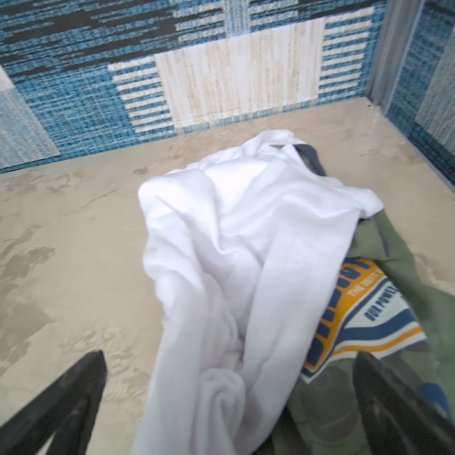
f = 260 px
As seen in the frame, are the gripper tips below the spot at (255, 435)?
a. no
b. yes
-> a
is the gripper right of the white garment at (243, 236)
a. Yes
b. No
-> b
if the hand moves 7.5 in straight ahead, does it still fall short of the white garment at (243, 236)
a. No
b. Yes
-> a
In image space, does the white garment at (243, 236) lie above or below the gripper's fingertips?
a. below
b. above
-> b
